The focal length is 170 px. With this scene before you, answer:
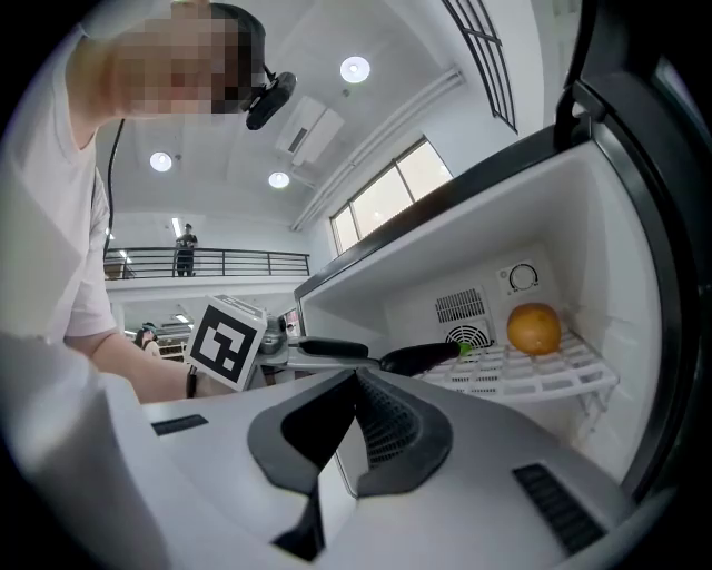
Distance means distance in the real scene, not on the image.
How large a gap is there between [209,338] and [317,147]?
444.1 cm

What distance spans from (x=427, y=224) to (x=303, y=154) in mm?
4465

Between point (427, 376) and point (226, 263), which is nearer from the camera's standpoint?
point (427, 376)

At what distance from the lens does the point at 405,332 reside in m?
0.365

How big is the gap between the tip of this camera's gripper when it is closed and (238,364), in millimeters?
93

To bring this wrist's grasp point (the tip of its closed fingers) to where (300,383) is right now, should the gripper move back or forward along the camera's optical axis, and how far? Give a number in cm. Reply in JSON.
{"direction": "back", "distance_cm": 2.6}

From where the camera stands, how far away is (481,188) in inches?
3.42

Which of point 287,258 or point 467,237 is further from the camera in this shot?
point 287,258

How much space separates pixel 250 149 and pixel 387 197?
341.8cm

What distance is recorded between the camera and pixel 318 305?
295 mm

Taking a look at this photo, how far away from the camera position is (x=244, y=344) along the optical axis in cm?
12.1

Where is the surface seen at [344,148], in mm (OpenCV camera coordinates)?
(-310, -3437, 3527)

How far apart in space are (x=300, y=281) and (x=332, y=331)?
15.904 feet

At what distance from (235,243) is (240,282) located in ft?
3.589

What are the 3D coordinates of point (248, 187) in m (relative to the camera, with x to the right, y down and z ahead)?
(-2.999, -2.727, 3.811)

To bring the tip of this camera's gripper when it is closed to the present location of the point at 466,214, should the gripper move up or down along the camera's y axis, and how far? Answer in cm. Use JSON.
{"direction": "up", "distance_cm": 10.2}

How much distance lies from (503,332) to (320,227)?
203.10 inches

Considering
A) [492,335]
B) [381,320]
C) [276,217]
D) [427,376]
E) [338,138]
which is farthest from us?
[276,217]

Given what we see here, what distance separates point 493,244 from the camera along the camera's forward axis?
16.5cm

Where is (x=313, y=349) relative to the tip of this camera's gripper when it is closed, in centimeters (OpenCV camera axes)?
(-4.6, 2.4, 8.7)

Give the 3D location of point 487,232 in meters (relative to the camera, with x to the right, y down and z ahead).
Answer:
(0.122, -0.050, 0.129)

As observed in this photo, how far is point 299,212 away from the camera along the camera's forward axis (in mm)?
5169

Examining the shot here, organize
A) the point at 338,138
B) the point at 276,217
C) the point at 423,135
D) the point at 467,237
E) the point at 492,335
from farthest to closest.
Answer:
the point at 276,217 → the point at 338,138 → the point at 423,135 → the point at 492,335 → the point at 467,237

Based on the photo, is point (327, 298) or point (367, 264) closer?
point (367, 264)

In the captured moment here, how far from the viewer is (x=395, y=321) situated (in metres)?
0.385

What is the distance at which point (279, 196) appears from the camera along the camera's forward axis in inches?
178.33

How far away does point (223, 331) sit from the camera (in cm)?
11.8
